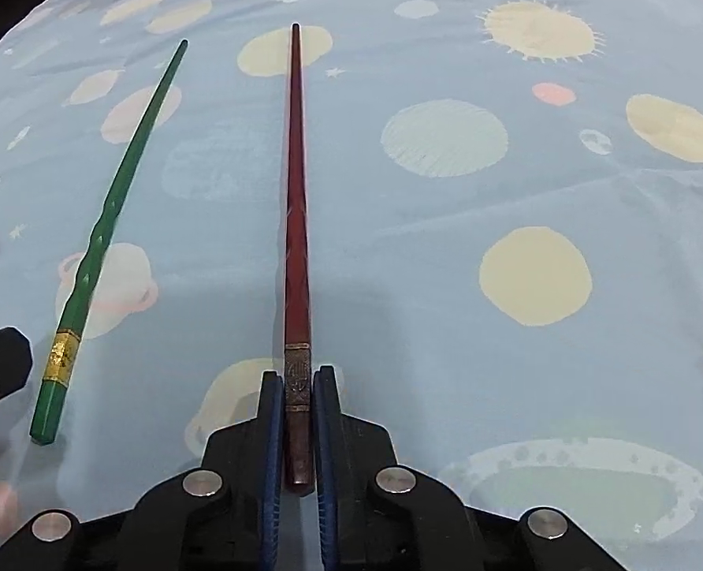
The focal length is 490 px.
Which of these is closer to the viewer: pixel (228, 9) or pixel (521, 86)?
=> I'd say pixel (521, 86).
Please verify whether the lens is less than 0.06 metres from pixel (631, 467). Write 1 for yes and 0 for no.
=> 0
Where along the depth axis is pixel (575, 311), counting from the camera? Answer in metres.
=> Close to 0.133 metres.
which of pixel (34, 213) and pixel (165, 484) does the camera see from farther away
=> Pixel (34, 213) is further.
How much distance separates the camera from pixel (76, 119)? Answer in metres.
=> The depth is 0.234 metres.
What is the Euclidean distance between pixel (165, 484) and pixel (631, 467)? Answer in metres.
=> Straight line: 0.109 metres.
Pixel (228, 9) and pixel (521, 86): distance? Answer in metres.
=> Roughly 0.204 metres in a straight line.
